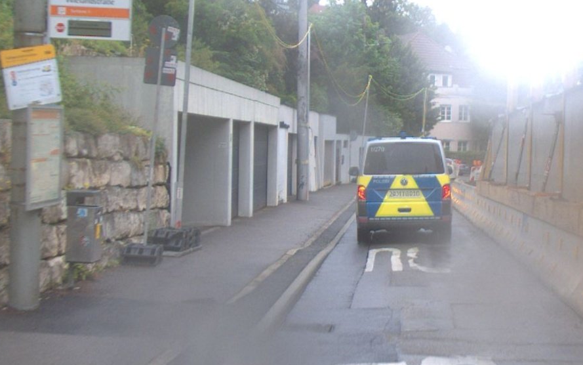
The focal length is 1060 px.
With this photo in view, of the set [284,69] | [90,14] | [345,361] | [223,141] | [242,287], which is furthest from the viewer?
[284,69]

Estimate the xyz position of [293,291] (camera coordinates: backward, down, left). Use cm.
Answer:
(-1139, 110, -3)

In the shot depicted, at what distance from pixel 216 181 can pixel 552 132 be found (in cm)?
834

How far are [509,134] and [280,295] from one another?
14.0 meters

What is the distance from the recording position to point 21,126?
9883mm

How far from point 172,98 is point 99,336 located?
30.6 ft

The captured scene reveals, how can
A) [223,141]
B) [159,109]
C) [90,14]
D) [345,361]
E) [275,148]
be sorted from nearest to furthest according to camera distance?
[345,361], [90,14], [159,109], [223,141], [275,148]

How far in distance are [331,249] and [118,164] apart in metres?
4.45

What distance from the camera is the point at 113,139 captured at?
47.4 feet

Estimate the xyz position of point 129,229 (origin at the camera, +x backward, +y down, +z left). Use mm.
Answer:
(-14779, 604, 2178)

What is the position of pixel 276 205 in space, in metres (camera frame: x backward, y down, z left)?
(-30.43, 0.62, 0.41)

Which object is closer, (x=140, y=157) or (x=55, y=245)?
(x=55, y=245)

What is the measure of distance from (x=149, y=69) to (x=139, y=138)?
1709 mm

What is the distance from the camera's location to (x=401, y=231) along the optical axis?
21.5 m

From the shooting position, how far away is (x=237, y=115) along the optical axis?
2354cm

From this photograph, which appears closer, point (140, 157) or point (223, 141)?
point (140, 157)

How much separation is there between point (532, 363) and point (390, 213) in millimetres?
11615

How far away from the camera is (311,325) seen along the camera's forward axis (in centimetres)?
973

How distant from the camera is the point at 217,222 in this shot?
22596 mm

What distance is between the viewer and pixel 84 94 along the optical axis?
50.2ft

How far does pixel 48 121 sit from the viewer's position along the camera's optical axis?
32.4 ft

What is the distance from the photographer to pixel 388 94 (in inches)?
2813

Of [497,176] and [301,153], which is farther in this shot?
[301,153]
